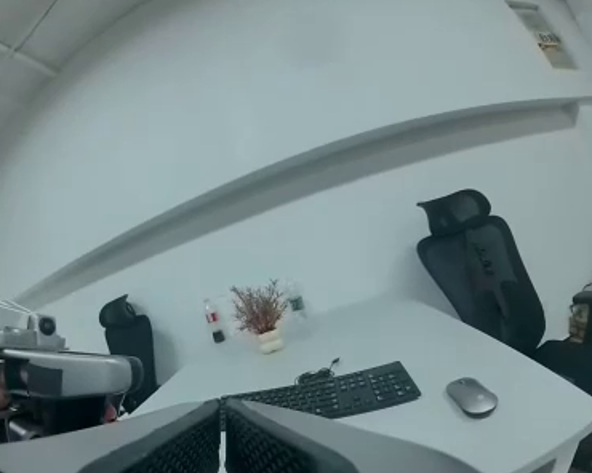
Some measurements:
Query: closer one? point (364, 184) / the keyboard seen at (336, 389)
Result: The closer one is the keyboard seen at (336, 389).
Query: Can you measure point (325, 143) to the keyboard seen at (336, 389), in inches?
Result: About 37.4 in, straight-line.
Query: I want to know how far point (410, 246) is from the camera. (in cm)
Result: It's roughly 118.7 cm from the lens.
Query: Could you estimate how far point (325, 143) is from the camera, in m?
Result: Approximately 1.078 m.
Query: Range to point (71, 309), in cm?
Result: Looks like 120.4 cm.
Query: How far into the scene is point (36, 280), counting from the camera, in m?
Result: Point (36, 280) sits about 1.070 m away.
